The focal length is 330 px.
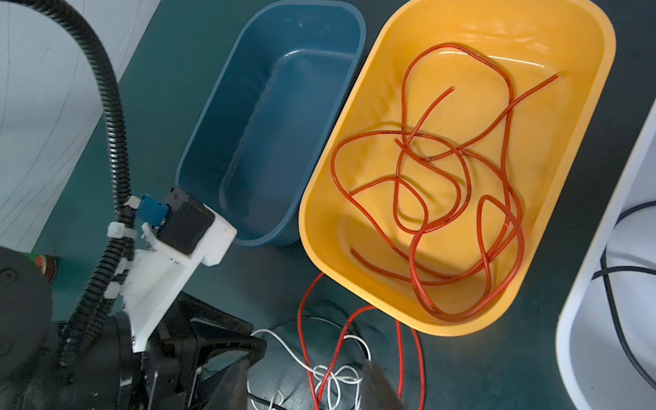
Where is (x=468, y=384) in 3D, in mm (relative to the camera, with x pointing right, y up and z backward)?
(103, -125, -261)

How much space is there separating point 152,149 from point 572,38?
1.677 ft

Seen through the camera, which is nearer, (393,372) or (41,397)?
(41,397)

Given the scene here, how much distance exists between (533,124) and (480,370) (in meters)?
0.19

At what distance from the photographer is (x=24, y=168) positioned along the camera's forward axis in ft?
1.74

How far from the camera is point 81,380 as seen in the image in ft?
0.58

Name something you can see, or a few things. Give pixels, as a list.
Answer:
- white tub (654, 138)

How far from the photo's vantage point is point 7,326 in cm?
12.1

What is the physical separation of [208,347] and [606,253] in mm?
274

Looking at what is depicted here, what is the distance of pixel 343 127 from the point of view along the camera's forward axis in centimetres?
28.8

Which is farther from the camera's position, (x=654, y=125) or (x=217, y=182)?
(x=217, y=182)

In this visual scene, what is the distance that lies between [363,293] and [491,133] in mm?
173

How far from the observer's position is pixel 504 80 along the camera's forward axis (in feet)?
0.99

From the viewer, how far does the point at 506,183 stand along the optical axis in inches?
10.86

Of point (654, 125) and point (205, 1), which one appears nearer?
point (654, 125)

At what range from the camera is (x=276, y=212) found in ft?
1.19

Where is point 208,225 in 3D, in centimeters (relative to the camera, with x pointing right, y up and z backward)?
(-7.8, -1.2, -21.0)

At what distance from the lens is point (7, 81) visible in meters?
0.47
